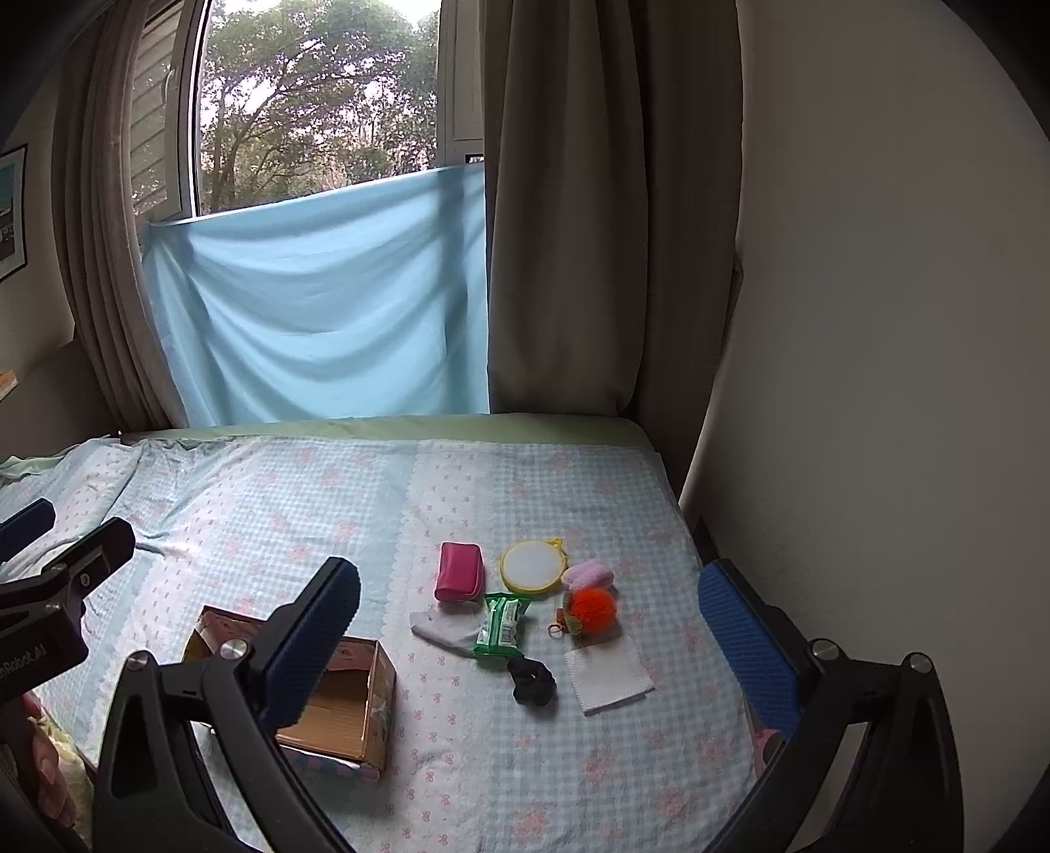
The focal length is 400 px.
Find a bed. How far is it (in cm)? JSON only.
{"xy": [328, 499], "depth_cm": 78.2}
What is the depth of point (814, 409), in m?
0.549
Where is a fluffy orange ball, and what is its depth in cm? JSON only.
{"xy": [592, 611], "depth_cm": 53.4}
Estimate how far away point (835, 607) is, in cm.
46.1
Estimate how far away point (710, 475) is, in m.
0.944
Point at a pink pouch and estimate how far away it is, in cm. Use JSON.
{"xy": [459, 572], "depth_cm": 61.3}
